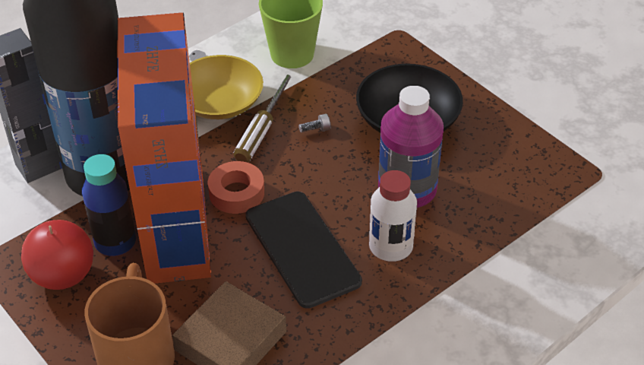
Confirm or deny: the roll of tape is wider than 30 mm. (yes/no) yes
Find the true width of the phone. No need to be exact. 70 mm
Depth estimate for the box seen at <229, 329>, please. No need to be exact. 1037 mm
